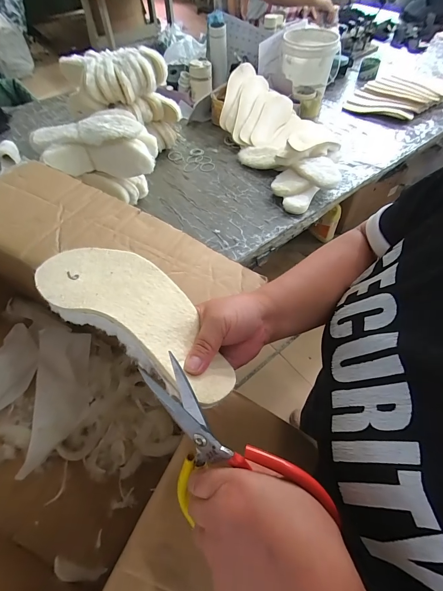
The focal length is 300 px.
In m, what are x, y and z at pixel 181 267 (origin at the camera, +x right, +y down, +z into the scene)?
(-0.054, -0.038, 0.409)

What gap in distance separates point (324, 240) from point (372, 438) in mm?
1459

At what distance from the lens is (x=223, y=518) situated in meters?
0.203

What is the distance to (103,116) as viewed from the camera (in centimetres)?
76.0

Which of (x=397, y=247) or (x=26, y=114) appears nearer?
(x=397, y=247)

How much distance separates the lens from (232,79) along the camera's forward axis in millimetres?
1047

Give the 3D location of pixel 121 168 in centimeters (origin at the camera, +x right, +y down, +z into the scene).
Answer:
(-25.1, -32.0, 76.0)

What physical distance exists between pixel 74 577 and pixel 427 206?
657mm

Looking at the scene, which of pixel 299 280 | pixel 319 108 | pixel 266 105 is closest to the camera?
pixel 299 280

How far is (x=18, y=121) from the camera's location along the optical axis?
1.140 meters

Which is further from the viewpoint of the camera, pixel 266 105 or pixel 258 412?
pixel 266 105

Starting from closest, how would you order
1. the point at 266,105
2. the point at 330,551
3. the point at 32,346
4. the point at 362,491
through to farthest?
the point at 330,551 → the point at 362,491 → the point at 32,346 → the point at 266,105

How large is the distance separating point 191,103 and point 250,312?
123.3 cm

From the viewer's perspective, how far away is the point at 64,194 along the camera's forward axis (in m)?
0.437

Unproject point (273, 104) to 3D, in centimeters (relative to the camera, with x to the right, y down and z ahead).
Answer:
(18.8, -68.4, 108.5)

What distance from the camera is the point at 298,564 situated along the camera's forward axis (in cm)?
17.3

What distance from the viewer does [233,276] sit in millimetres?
423

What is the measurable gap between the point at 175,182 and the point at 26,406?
2.345 feet

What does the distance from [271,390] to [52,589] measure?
3.253 ft

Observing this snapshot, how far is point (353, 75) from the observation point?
138.6 centimetres

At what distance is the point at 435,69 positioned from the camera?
4.406ft

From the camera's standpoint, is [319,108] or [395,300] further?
[319,108]

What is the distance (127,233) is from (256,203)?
53.9cm
